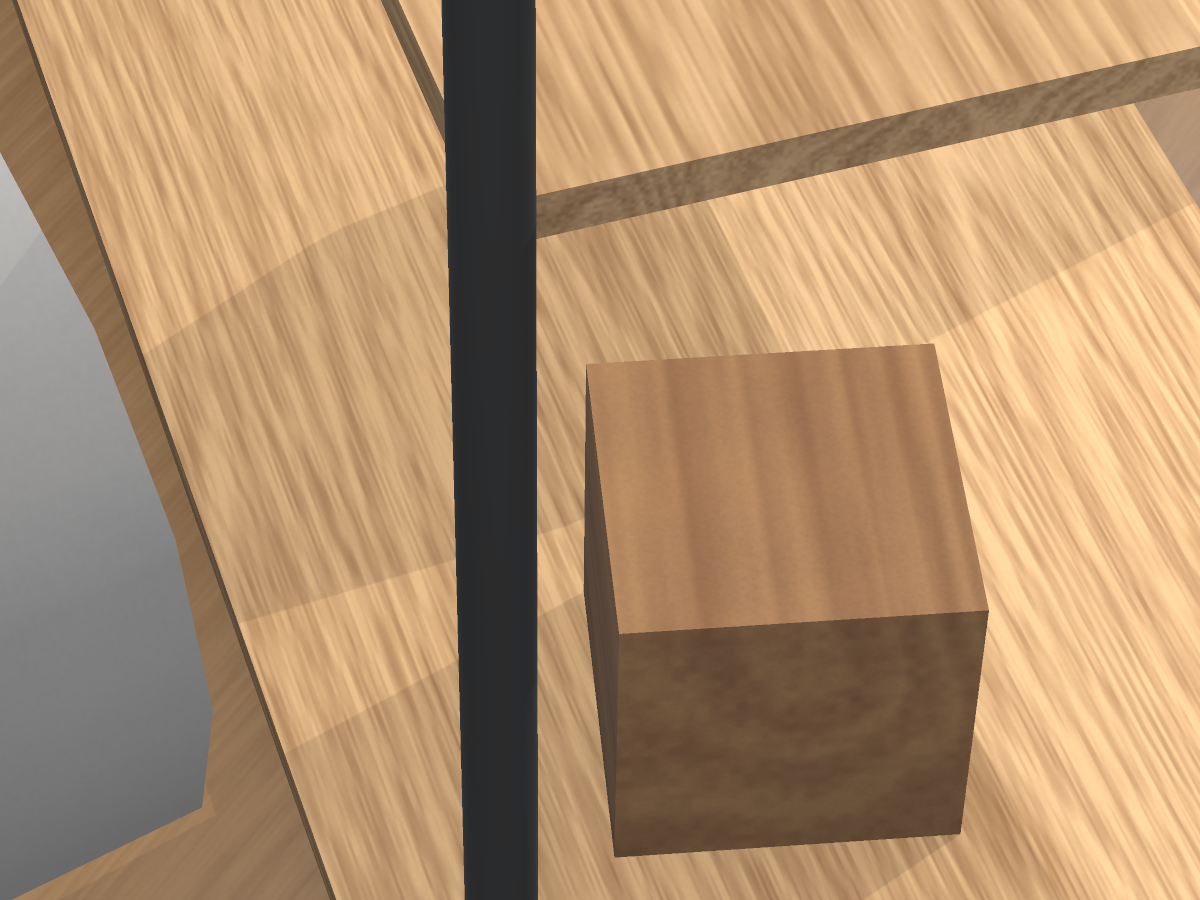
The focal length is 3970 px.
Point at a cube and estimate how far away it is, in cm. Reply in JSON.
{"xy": [780, 599], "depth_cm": 57.8}
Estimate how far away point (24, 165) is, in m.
0.725
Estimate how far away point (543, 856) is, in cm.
61.3
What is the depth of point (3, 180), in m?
0.399
